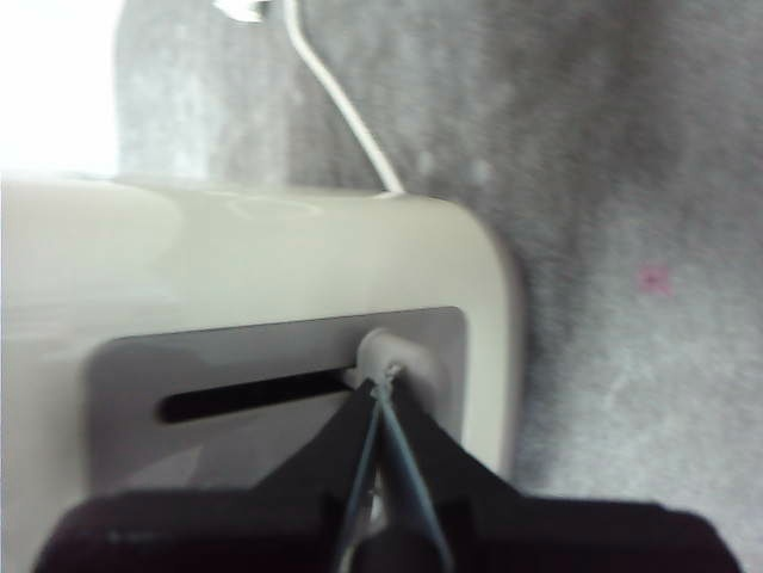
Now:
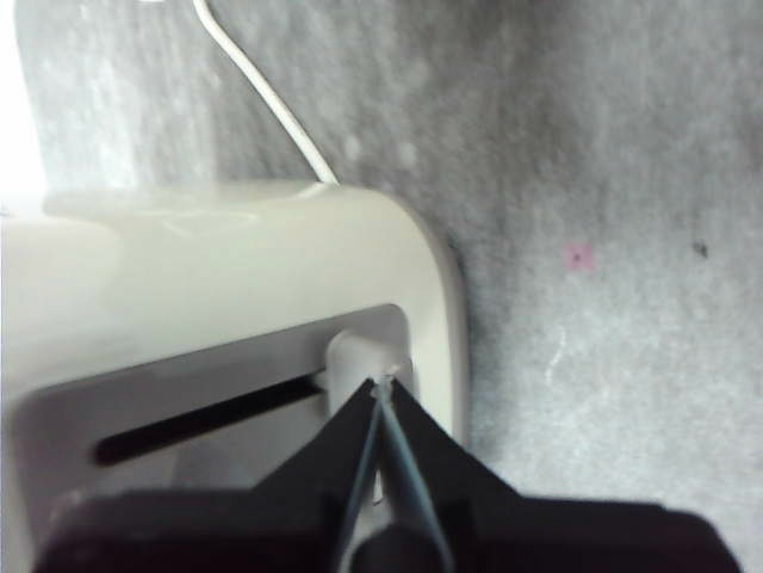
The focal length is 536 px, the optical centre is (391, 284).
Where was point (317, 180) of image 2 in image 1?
[385, 190]
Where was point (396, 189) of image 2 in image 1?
[465, 203]
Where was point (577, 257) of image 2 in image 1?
[652, 279]
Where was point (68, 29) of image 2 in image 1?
[162, 45]
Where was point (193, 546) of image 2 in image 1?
on the gripper
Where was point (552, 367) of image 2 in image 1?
[613, 391]
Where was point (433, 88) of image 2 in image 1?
[516, 108]
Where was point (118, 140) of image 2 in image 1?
[194, 149]
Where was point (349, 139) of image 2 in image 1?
[424, 154]
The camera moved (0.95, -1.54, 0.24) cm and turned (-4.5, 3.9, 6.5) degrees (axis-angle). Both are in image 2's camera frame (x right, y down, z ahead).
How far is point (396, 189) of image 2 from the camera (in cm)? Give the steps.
Match in image 1: (465, 203)
Lens distortion: small
Corrected for the turn = (465, 203) rotated by (4.5, -3.9, -6.5) degrees = (417, 154)
Shift in y = 154 - 189 = -35 px
Pixels from centre = 154 - 284 = -130 px
Depth = (focal length × move down - pixels from centre × move ahead) / shift = (536 × (-1.54) - (-130) × 0.24) / (-35) = (-825.44 - (-31.2)) / (-35) = -794.24 / (-35) = 22.7 cm
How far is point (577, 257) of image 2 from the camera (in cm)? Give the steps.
Match in image 1: (652, 279)
Lens distortion: small
Corrected for the turn = (652, 279) rotated by (4.5, -3.9, -6.5) degrees = (605, 211)
Shift in y = 211 - 257 = -46 px
Pixels from centre = 211 - 284 = -73 px
Depth = (focal length × move down - pixels from centre × move ahead) / shift = (536 × (-1.54) - (-73) × 0.24) / (-46) = (-825.44 - (-17.52)) / (-46) = -807.92 / (-46) = 17.6 cm
